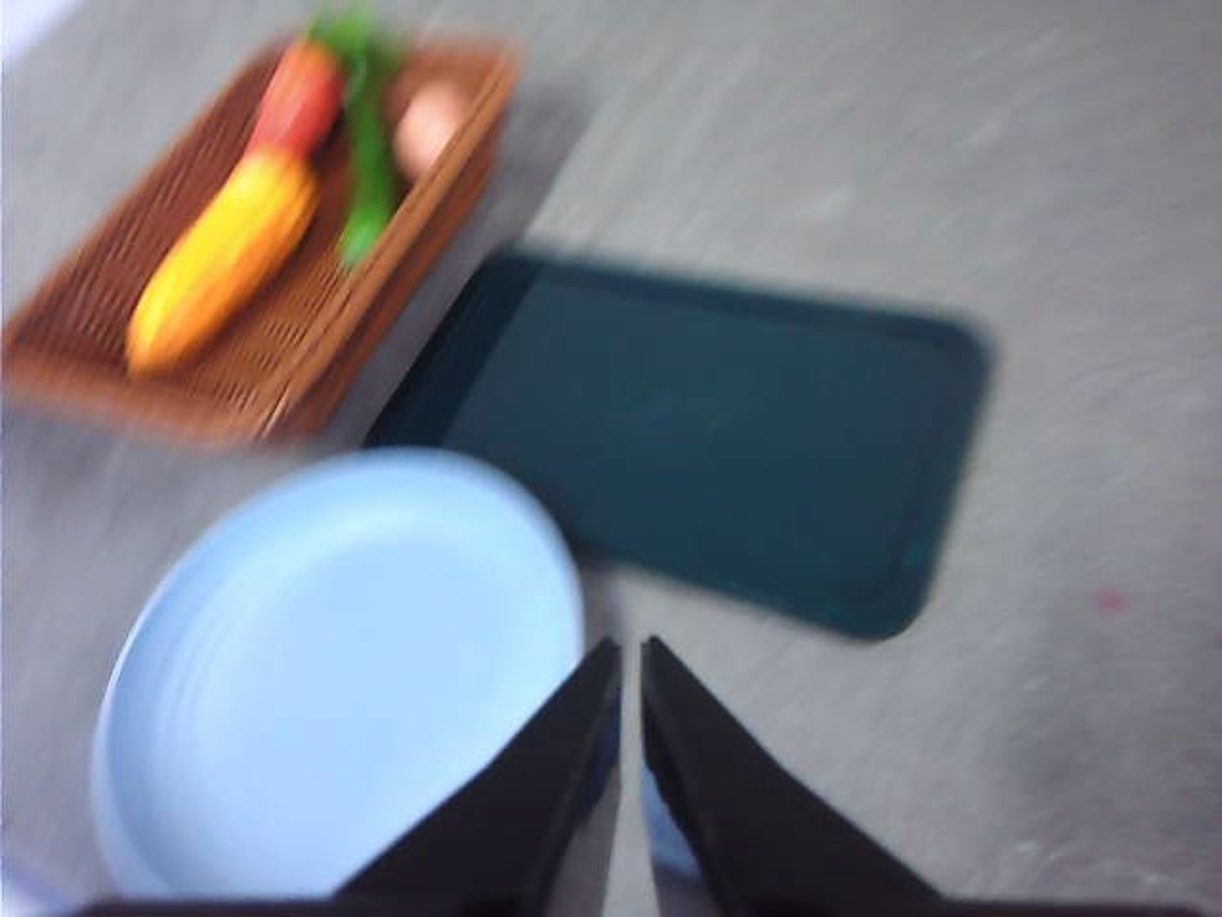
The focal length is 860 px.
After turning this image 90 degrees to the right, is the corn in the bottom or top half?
top
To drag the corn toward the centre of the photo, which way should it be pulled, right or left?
right
